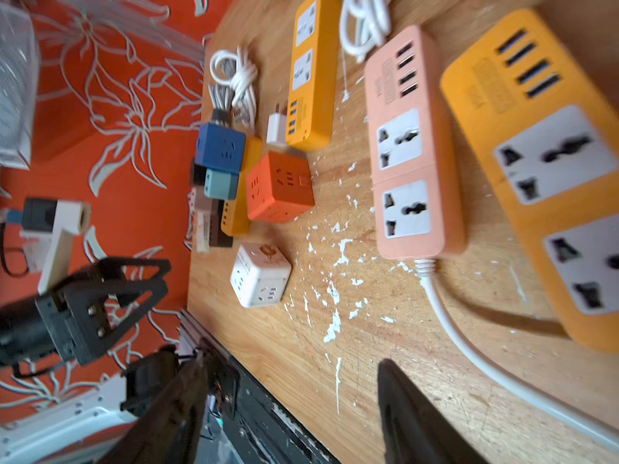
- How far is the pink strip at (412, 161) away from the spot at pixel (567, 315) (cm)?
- About 10.9 cm.
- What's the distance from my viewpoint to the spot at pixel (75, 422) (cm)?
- Roughly 36.9 cm from the viewpoint.
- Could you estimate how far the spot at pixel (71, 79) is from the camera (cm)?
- Maybe 57.9 cm.
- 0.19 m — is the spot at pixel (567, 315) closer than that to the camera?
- yep
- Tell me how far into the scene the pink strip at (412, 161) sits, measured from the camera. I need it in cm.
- Maybe 18.5 cm.
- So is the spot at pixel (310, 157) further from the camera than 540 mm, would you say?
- nope
